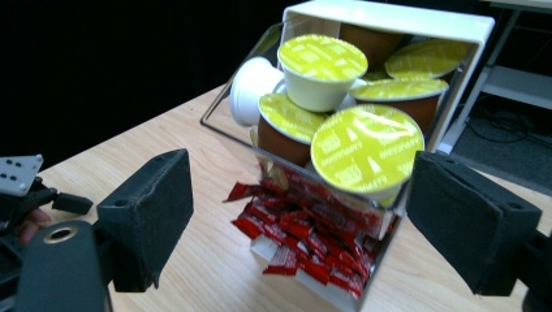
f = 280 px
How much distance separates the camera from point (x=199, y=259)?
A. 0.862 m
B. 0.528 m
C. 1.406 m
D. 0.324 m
D
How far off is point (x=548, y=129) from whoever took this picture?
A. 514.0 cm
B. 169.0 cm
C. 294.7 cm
B
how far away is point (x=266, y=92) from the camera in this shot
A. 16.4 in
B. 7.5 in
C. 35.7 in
B
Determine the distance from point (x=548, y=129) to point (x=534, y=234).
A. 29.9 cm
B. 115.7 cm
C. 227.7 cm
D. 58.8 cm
C
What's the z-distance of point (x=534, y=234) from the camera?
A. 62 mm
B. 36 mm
A
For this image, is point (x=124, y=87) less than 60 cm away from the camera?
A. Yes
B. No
B
